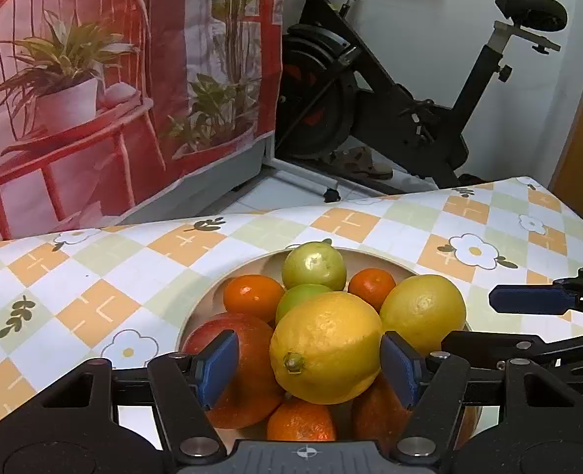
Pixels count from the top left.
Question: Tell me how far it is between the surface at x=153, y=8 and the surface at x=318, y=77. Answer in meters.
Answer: 0.628m.

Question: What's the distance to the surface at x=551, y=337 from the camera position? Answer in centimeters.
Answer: 25.1cm.

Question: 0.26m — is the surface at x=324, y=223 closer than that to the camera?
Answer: No.

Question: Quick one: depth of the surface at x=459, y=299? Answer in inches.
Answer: 8.7in.

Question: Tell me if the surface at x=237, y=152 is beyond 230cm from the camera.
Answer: No.

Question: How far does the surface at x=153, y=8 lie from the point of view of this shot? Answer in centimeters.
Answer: 65.1cm.

